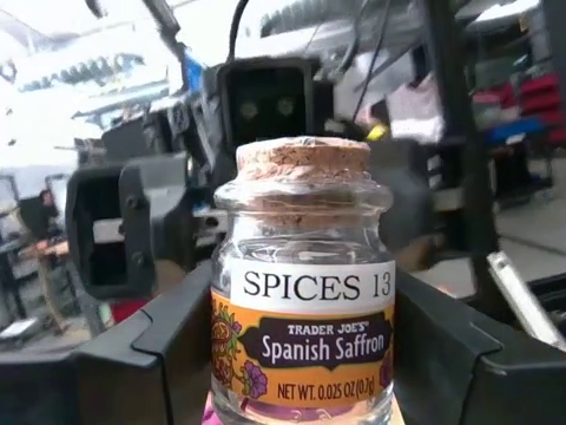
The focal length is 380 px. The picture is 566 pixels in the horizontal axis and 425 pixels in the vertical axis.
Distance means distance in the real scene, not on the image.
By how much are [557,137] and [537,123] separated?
27.0 cm

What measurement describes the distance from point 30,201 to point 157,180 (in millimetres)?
4829

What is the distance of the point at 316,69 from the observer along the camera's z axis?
0.622ft

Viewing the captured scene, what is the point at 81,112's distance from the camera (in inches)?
170.64

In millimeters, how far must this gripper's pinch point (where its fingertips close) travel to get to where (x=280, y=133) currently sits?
104

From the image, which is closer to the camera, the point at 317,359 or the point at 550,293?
the point at 317,359

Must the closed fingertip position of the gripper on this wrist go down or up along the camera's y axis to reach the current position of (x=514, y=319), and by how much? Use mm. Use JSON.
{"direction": "down", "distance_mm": 134}

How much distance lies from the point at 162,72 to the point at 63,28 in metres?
1.04

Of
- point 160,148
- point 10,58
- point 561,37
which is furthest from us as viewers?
point 10,58

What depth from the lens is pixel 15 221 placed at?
4075mm

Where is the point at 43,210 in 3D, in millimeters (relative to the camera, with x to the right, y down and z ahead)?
(-2714, -20, 4143)

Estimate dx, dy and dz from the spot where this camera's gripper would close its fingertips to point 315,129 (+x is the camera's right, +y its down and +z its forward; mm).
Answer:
(12, -62, 85)

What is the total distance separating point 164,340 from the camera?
0.202ft

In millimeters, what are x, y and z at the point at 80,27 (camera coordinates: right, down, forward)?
(-2061, -1878, 3763)

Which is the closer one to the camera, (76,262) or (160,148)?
(76,262)

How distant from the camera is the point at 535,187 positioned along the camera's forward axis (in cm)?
386.1

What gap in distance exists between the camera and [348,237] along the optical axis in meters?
0.08

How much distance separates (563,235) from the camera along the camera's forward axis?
3099 millimetres

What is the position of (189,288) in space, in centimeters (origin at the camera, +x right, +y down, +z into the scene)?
(-2.1, 1.7, 8.4)

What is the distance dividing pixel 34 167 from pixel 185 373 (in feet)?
16.84

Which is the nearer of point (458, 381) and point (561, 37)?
point (458, 381)

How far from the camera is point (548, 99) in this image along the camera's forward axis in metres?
4.07

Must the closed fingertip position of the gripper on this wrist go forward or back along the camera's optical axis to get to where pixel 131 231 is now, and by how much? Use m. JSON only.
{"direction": "forward", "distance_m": 0.043}

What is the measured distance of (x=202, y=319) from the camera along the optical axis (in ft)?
0.25

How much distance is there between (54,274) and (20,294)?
425 millimetres

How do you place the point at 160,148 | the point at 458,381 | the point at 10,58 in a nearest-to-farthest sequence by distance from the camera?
the point at 458,381 → the point at 160,148 → the point at 10,58

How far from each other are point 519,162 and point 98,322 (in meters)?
4.00
